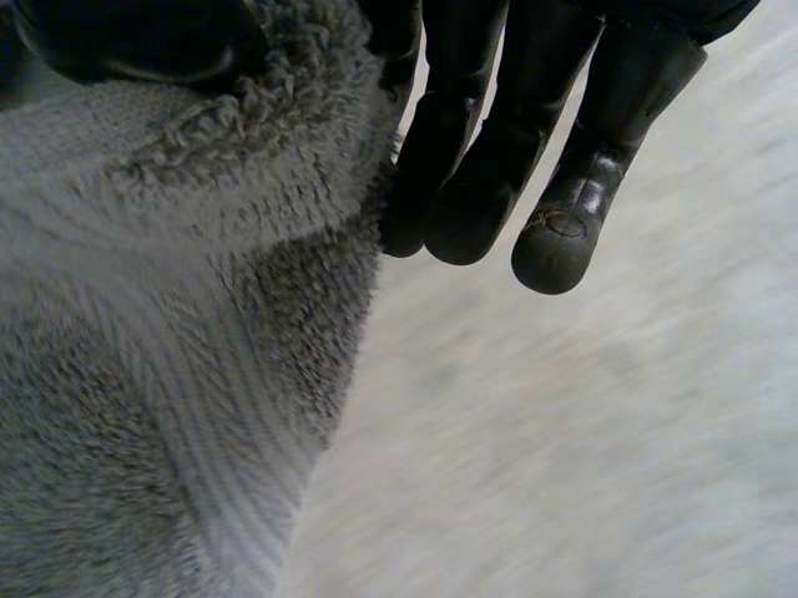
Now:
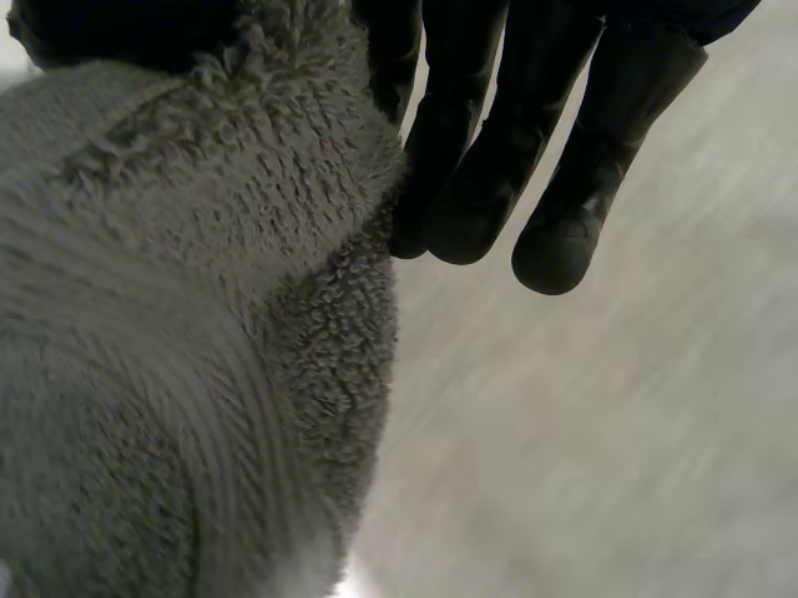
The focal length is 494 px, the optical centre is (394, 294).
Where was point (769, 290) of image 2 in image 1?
[596, 411]
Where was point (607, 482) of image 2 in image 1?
[440, 567]
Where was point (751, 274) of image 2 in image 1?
[584, 395]
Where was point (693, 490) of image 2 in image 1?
[511, 581]
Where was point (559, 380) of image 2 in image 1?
[412, 466]
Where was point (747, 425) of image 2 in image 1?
[562, 527]
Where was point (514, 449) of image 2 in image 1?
[361, 527]
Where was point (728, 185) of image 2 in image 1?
[579, 313]
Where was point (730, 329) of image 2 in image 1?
[561, 440]
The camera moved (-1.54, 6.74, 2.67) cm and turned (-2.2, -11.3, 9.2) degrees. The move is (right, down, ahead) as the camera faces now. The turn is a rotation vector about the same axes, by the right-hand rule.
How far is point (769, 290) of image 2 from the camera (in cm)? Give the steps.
Match in image 1: (596, 411)
Lens distortion: small
With the camera's turn undone = (596, 411) rotated by (2.2, 11.3, -9.2) degrees = (736, 358)
Parallax in y = 358 - 290 = 68 px
Pixels from centre = 358 - 294 = 64 px
Depth = (focal length · move down - pixels from centre · move ahead) / parallax = (494 · 6.74 - 64 · 2.67) / 68 = (3329.56 - 170.88) / 68 = 3158.68 / 68 = 46.5 cm
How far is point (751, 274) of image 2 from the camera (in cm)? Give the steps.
Match in image 1: (584, 395)
Lens distortion: small
With the camera's turn undone = (584, 395) rotated by (2.2, 11.3, -9.2) degrees = (719, 342)
Parallax in y = 342 - 274 = 68 px
Pixels from centre = 342 - 294 = 48 px
Depth = (focal length · move down - pixels from centre · move ahead) / parallax = (494 · 6.74 - 48 · 2.67) / 68 = (3329.56 - 128.16) / 68 = 3201.4 / 68 = 47.1 cm
